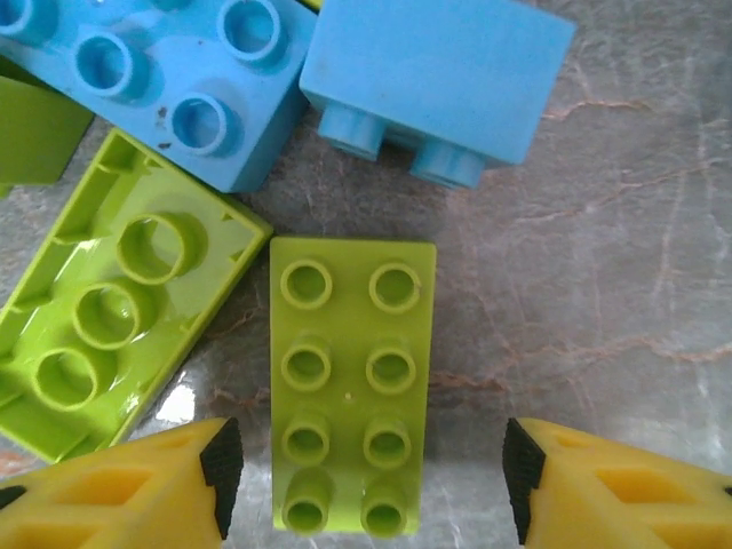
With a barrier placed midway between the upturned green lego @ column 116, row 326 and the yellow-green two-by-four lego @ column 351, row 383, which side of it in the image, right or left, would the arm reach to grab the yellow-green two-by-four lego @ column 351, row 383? Right
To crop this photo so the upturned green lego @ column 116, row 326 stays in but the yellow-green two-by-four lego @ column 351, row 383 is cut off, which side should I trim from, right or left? Right
